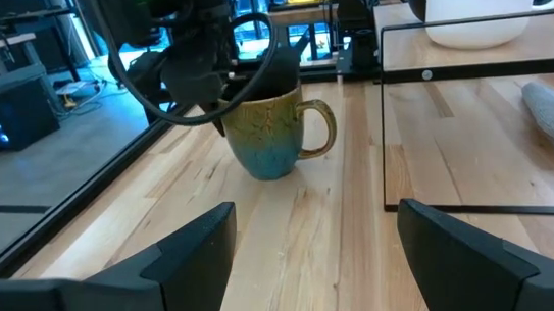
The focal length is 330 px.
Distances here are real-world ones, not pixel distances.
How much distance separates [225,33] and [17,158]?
327.8 centimetres

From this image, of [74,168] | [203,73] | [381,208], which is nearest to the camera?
[203,73]

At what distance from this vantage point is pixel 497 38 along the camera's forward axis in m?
0.283

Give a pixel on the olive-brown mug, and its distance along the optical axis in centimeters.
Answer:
[273,132], 36.8 centimeters

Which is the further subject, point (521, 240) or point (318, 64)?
point (318, 64)

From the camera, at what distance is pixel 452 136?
0.458m

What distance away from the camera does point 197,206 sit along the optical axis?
40.0 cm

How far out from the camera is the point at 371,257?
0.296 m

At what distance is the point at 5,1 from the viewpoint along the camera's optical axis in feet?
11.313

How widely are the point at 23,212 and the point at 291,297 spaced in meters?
2.405

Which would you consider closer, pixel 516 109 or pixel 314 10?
pixel 516 109

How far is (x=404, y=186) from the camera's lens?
377 millimetres

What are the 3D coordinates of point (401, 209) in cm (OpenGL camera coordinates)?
(4.0, -1.7, -10.4)

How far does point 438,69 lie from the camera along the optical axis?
10.59 inches

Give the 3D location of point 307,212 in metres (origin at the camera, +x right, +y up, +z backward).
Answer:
(0.034, -0.063, -0.362)

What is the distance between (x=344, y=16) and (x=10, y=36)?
3635 millimetres

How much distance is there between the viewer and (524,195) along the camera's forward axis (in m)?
0.335

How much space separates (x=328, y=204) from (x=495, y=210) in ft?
0.552
